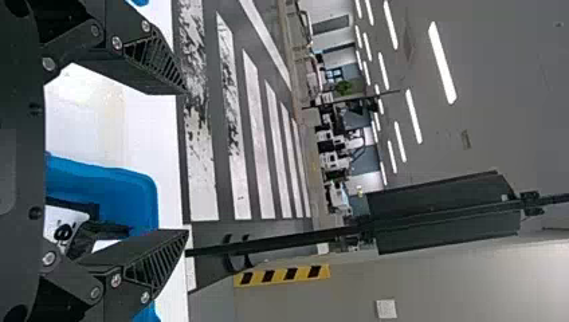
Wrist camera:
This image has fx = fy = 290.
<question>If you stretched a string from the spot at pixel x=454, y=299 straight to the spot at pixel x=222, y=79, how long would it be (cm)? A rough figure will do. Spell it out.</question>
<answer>Two hundred seventy-five centimetres</answer>
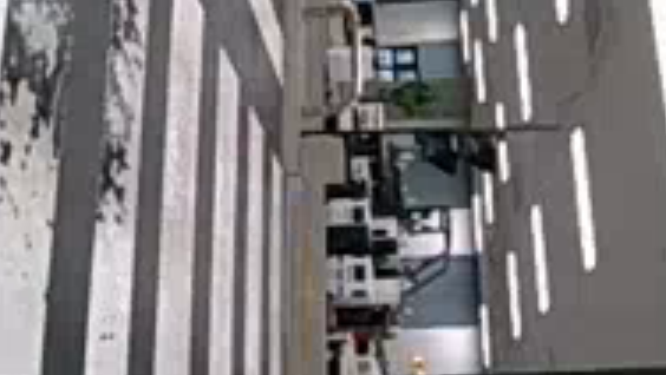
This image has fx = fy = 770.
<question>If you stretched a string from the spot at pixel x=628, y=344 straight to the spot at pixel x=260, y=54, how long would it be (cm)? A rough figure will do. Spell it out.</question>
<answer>Three hundred forty-nine centimetres</answer>
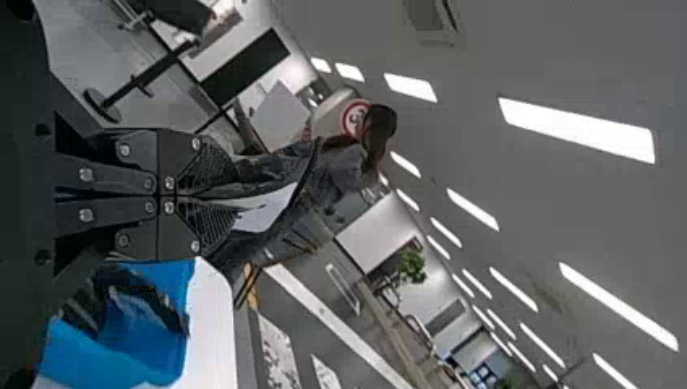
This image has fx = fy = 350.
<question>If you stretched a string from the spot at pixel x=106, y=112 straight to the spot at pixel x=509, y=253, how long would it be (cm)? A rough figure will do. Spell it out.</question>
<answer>Five hundred fifty-three centimetres</answer>
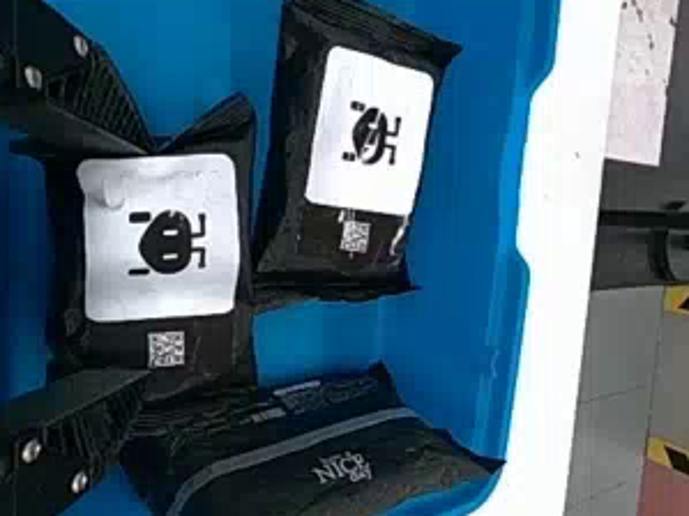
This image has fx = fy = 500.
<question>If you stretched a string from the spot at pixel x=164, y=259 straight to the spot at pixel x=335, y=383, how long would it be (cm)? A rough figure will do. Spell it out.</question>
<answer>Twelve centimetres</answer>
